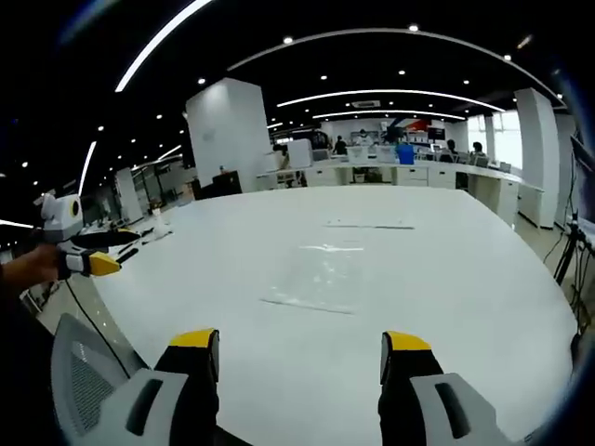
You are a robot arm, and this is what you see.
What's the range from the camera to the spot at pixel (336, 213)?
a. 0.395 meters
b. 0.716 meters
b. 0.716 meters
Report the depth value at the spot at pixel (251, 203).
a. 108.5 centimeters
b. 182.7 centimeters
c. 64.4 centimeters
a. 108.5 centimeters
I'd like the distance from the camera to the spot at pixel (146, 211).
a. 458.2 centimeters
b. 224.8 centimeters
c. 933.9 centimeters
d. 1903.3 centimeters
a. 458.2 centimeters
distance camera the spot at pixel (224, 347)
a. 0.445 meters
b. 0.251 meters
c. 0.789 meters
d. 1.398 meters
b. 0.251 meters
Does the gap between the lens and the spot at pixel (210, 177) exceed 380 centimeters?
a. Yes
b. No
b. No
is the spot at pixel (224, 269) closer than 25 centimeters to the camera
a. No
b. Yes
a. No
